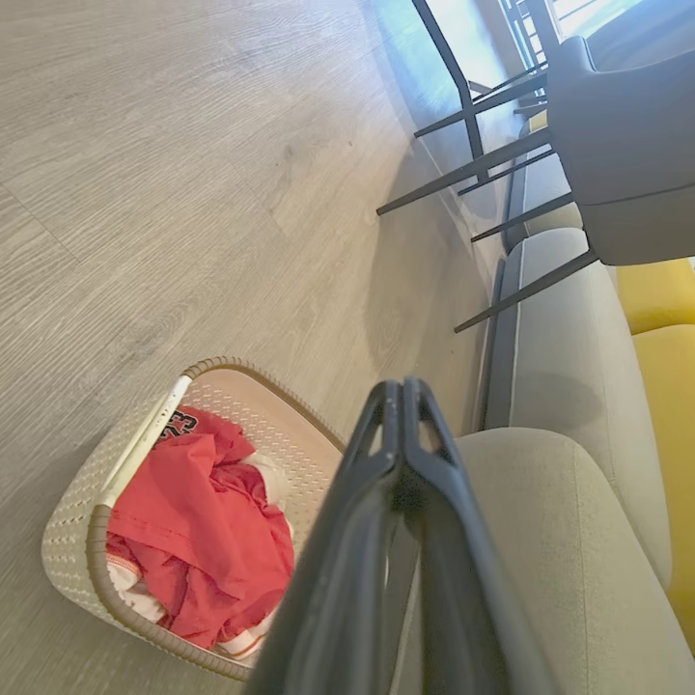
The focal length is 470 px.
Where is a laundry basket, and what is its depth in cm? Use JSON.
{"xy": [224, 387], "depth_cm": 47.1}
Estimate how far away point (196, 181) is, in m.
0.66
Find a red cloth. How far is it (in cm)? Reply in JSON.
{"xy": [198, 529], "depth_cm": 42.9}
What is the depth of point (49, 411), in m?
0.42
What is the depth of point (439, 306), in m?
1.23
